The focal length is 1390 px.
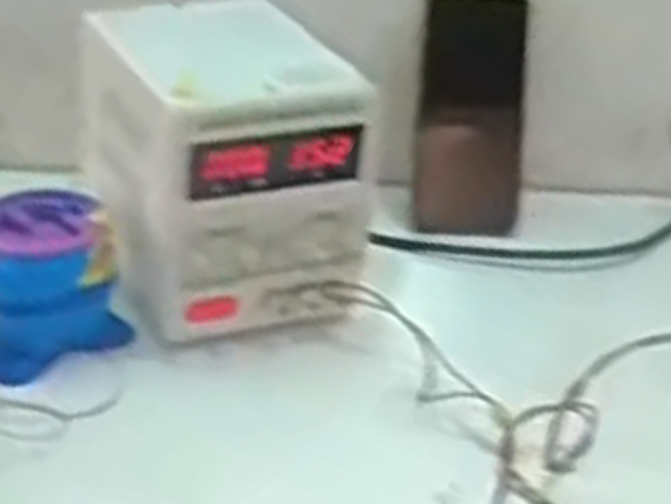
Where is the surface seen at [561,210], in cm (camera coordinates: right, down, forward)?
(15.7, -2.8, 99.9)

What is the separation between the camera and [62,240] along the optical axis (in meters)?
0.770

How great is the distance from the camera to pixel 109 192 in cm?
85.6

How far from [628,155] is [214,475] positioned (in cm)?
47.2

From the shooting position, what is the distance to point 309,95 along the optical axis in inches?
30.44

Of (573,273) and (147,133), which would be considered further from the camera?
(573,273)

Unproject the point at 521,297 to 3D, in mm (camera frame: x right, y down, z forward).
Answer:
(125, 31, 955)

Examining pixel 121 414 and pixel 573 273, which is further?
pixel 573 273

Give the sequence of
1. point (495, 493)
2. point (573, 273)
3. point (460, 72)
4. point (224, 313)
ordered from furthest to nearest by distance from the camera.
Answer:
point (460, 72) → point (573, 273) → point (224, 313) → point (495, 493)

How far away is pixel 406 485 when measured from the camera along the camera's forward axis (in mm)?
732

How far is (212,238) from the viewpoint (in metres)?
0.781

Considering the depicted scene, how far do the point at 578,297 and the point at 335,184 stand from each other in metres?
0.210

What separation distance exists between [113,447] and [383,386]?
6.29 inches

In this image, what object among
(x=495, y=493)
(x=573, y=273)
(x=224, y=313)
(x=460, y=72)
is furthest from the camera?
(x=460, y=72)

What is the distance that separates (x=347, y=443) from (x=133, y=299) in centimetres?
18.7

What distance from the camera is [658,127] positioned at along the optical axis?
1004 millimetres

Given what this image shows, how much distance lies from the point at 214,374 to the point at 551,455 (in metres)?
0.185

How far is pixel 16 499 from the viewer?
668 millimetres

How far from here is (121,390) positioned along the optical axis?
735 mm

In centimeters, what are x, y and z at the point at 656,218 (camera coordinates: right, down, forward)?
(22.5, -2.3, 101.6)

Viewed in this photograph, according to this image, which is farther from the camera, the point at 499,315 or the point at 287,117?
the point at 499,315

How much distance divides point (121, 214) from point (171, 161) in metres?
0.110

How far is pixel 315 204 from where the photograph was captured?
0.793 metres
